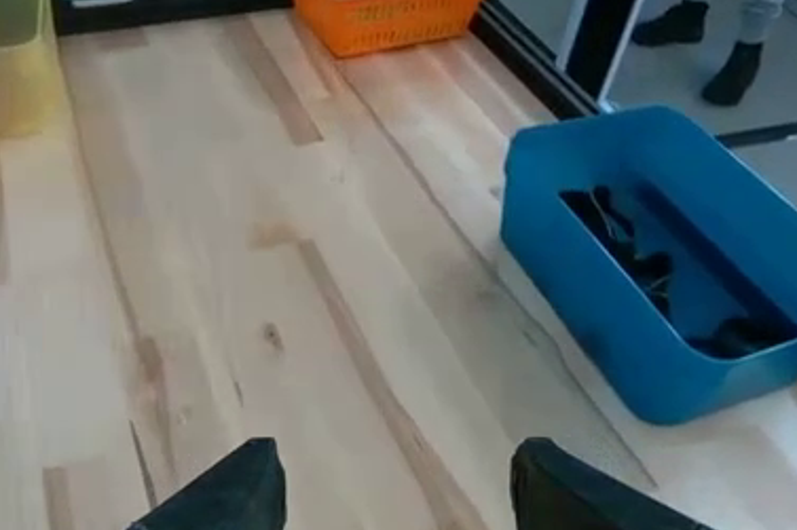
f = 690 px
The estimated depth of the smooth blue basket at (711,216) from the camera is 16.6 inches.
The smooth blue basket lies to the gripper's right.
